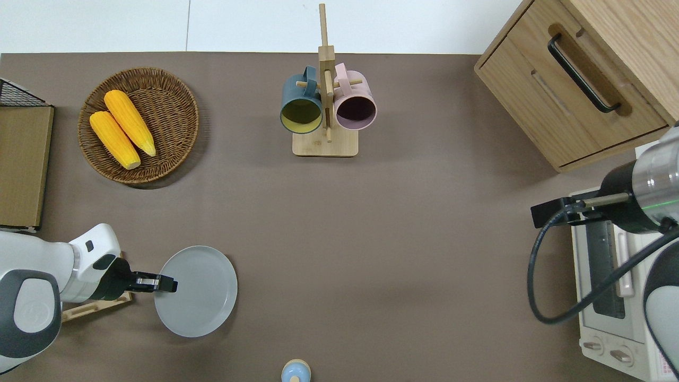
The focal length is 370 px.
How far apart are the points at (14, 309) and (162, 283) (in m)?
0.232
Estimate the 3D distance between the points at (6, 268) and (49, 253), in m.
0.058
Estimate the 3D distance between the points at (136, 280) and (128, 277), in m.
0.017
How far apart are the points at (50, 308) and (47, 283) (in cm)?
3.5
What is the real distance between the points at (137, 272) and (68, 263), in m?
0.136
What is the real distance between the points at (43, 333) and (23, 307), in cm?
4.1
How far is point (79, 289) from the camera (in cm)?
55.7
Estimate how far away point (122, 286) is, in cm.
62.2
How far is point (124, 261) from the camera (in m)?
0.639
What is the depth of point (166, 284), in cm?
70.0
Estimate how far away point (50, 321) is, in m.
0.475
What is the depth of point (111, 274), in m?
0.603
